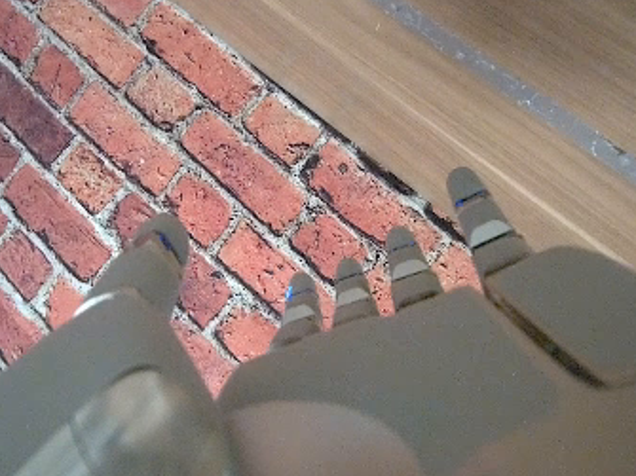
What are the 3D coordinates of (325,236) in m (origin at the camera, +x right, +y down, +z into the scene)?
(0.007, -0.003, 0.515)

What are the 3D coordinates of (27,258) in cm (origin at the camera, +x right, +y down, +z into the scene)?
(-38.3, 2.5, 53.2)

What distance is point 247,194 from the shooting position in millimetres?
523

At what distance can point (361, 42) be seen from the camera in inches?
12.44

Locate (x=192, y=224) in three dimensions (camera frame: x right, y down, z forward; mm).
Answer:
(-160, -16, 523)

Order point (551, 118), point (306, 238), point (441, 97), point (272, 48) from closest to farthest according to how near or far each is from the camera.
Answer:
1. point (551, 118)
2. point (441, 97)
3. point (272, 48)
4. point (306, 238)

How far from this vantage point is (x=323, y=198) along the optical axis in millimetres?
518

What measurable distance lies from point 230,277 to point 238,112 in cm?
19.4

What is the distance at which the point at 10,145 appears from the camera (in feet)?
1.801

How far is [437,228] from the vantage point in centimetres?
50.8

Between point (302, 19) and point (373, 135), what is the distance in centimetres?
14.5

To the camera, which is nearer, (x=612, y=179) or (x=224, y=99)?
(x=612, y=179)

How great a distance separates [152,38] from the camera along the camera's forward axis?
0.551 meters

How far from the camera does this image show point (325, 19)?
0.323m

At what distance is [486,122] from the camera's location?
11.52 inches

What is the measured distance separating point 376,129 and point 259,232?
18.5cm

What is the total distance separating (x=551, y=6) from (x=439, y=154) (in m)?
0.196

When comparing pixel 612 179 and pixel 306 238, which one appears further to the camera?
pixel 306 238

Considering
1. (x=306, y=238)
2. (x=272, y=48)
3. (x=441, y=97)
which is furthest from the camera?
(x=306, y=238)

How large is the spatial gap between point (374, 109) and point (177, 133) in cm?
27.6

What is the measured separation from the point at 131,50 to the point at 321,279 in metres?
0.384

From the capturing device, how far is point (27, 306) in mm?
528

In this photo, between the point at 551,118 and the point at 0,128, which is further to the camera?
the point at 0,128
